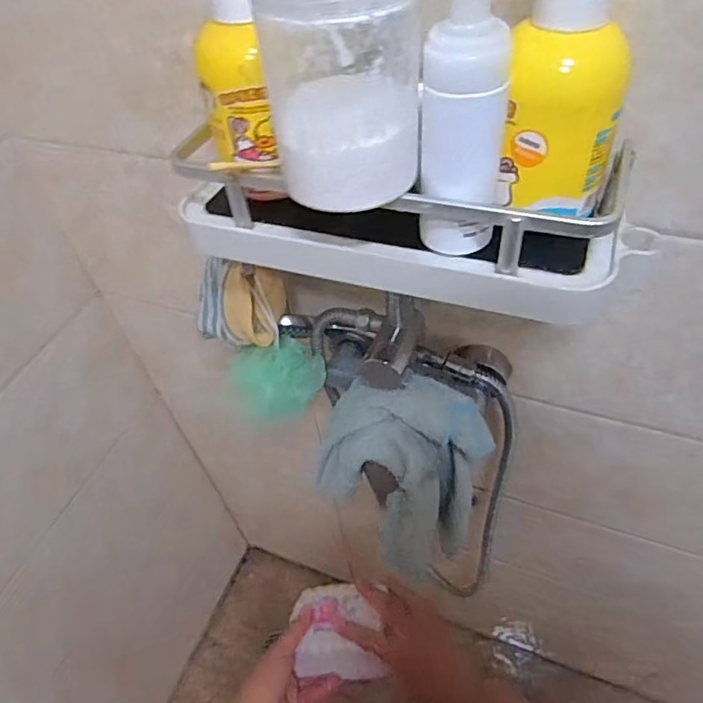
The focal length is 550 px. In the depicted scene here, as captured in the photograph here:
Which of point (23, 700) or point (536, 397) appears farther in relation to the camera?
point (23, 700)

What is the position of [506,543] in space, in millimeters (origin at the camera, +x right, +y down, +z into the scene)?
(321, 398, 1132)

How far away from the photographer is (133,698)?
1106 mm

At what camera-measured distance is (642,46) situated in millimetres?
322

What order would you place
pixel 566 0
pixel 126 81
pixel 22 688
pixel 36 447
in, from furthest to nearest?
1. pixel 22 688
2. pixel 36 447
3. pixel 126 81
4. pixel 566 0

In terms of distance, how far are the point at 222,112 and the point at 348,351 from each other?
29.4cm

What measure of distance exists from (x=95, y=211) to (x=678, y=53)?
58.7 centimetres

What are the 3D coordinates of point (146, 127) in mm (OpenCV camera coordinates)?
(-186, -203, 498)

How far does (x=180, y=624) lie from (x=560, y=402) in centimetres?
101.4

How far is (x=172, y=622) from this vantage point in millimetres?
1162

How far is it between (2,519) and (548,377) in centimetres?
71.0

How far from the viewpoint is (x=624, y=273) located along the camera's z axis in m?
0.435

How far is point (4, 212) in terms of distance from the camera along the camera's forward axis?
0.603 metres

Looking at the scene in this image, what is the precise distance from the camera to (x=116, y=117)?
50.9 centimetres

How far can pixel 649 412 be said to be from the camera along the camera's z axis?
0.526m

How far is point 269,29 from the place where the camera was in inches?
10.19

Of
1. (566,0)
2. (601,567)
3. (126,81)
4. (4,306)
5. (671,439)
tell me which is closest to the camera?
(566,0)

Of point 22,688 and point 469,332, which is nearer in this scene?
point 469,332

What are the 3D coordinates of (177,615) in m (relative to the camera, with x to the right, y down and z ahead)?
(-0.370, 0.563, 1.168)

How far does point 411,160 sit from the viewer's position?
1.034 ft

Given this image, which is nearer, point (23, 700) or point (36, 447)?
point (36, 447)

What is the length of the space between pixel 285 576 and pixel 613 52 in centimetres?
137.5

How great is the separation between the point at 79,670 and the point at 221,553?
0.353m
